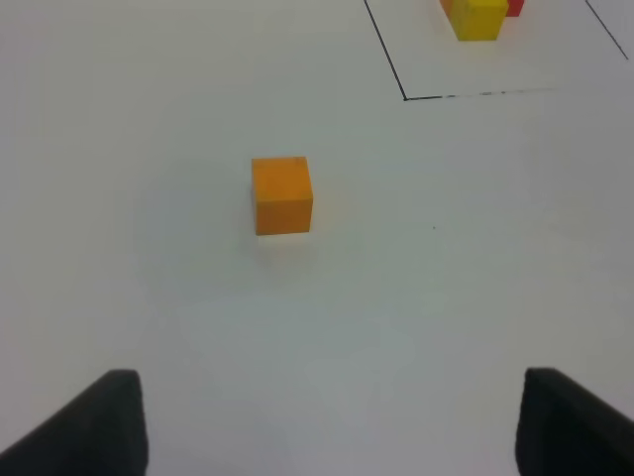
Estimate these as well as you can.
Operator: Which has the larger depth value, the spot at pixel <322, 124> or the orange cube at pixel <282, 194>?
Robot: The spot at pixel <322, 124>.
